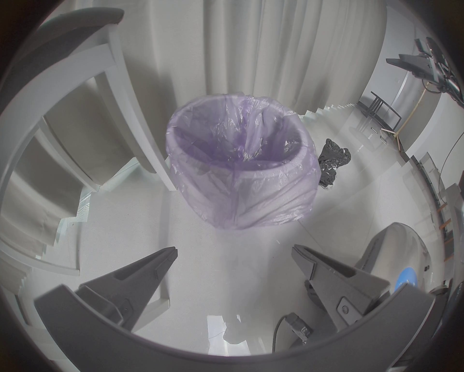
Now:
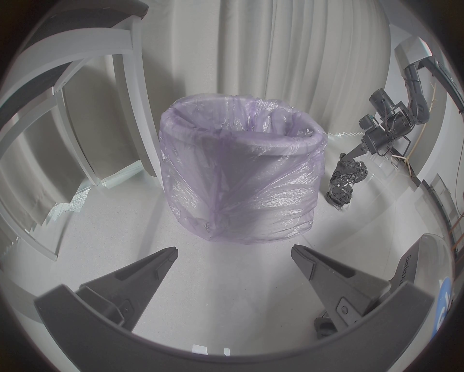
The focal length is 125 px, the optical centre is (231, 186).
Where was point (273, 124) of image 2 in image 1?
[264, 119]
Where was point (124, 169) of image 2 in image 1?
[121, 170]
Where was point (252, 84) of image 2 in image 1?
[241, 73]
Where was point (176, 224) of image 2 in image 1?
[185, 216]
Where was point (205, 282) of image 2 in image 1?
[218, 260]
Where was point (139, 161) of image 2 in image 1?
[135, 158]
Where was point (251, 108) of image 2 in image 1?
[243, 106]
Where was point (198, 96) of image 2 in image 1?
[193, 103]
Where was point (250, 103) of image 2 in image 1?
[241, 101]
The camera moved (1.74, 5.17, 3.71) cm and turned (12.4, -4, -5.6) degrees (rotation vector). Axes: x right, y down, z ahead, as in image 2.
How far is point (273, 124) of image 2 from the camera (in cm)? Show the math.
Match in image 1: (264, 119)
Lens distortion: too large to triangulate
Depth: about 24.4 cm
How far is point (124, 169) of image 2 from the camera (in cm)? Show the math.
Match in image 1: (121, 170)
Lens distortion: too large to triangulate
Depth: about 40.1 cm
